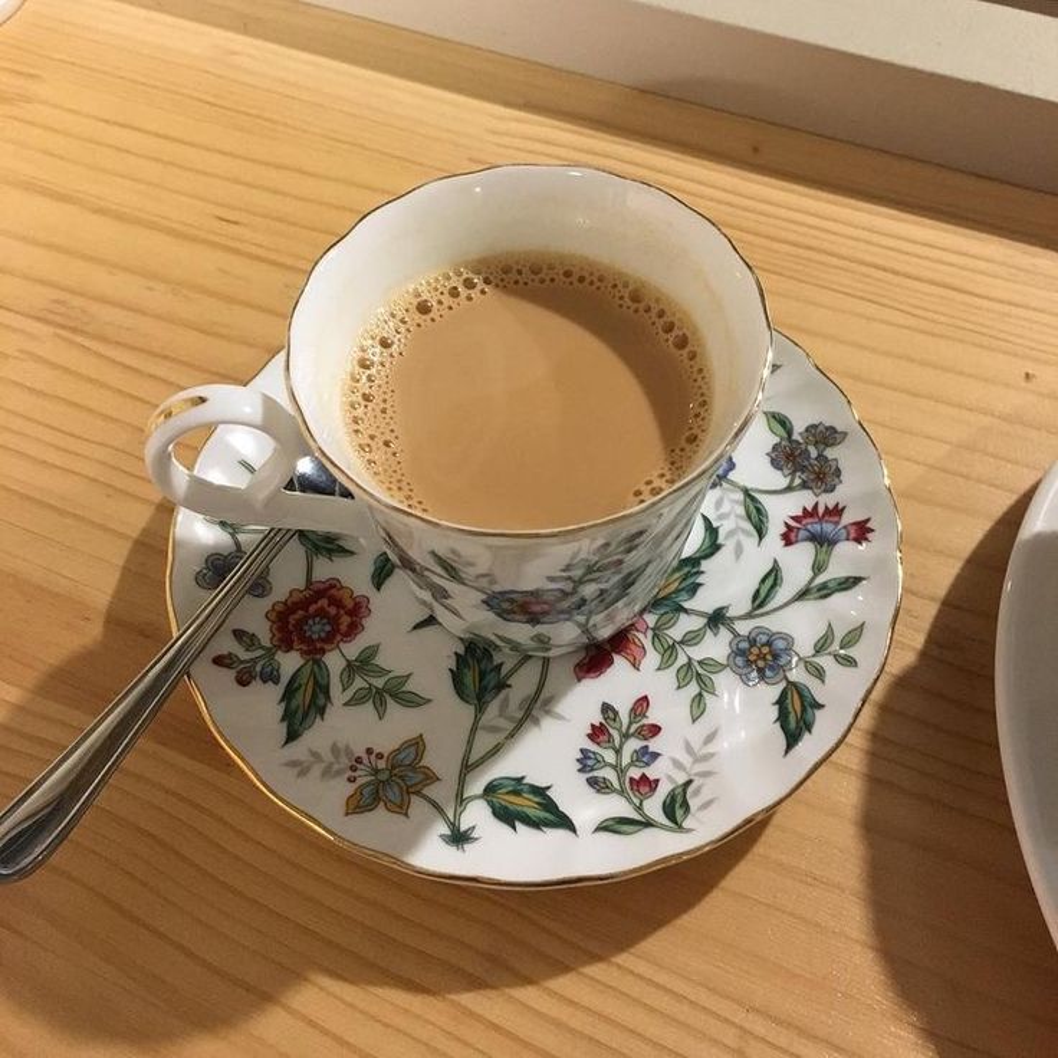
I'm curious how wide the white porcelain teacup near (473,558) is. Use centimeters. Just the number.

8.7

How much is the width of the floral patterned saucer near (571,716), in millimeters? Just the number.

125

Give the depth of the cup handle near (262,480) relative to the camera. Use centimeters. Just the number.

27.5

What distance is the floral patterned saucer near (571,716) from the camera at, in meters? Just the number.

0.285

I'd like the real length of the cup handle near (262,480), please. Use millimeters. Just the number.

42

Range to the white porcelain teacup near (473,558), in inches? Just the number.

10.2

